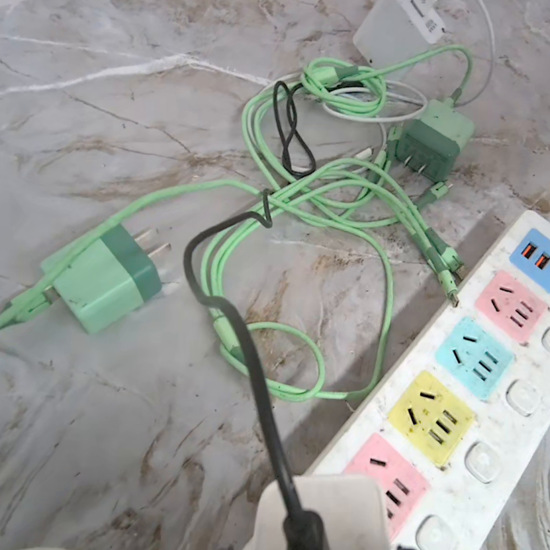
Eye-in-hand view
Is the flat white charger block small enough across to fit a 130 millimeters opening?
[A] No
[B] Yes
B
Guess how far the white boxy charger plug near column 355, row 515 is from the lens.
[A] 58 millimeters
[B] 105 millimeters
B
Give the depth of the mint green charger plug near column 101, row 287 relative to the camera.
[A] 65 millimeters
[B] 420 millimeters
[C] 121 millimeters
[D] 225 millimeters
D
